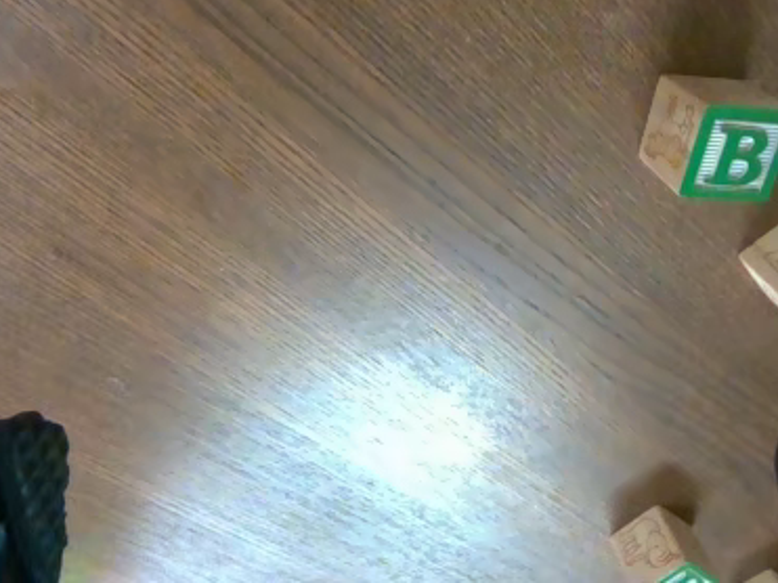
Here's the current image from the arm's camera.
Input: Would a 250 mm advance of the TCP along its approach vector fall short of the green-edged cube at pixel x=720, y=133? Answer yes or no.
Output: No
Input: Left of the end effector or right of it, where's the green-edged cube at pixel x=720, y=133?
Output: Right
